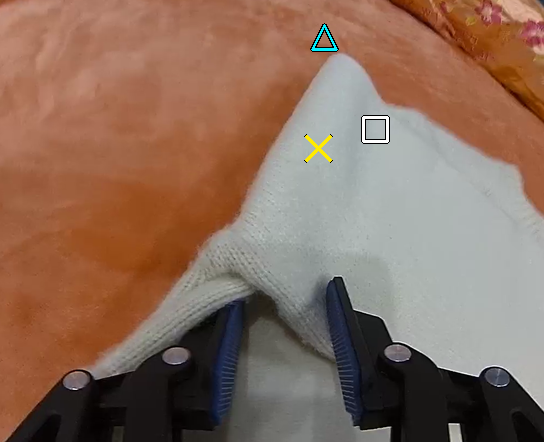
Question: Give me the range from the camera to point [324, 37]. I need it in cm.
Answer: Its depth is about 30.1 cm.

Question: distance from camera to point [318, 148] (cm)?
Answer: Around 15.2 cm.

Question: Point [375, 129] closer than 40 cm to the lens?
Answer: Yes

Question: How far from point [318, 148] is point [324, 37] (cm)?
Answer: Somewhere around 21.4 cm.

